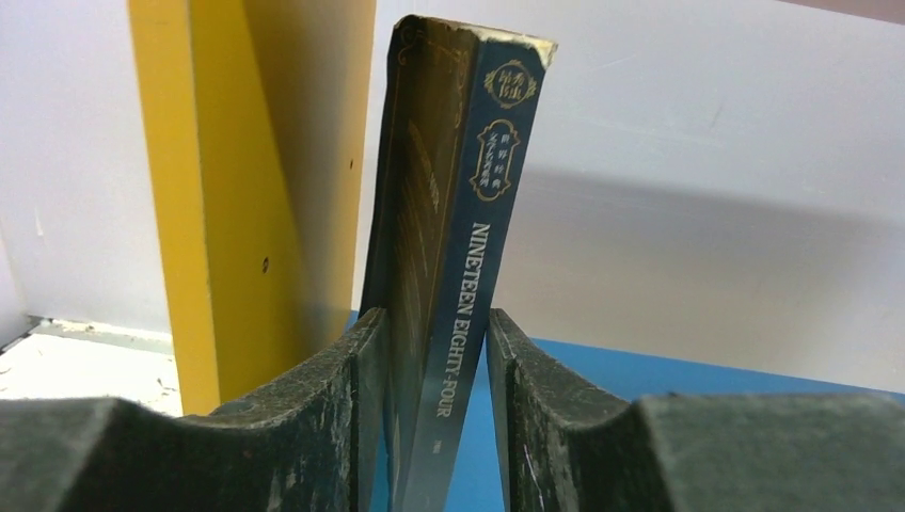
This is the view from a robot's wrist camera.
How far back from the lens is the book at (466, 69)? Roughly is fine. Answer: 9 cm
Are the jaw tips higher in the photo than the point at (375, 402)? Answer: yes
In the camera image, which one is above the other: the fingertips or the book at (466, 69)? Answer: the book at (466, 69)
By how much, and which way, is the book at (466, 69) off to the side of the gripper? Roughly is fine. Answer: right 1 cm
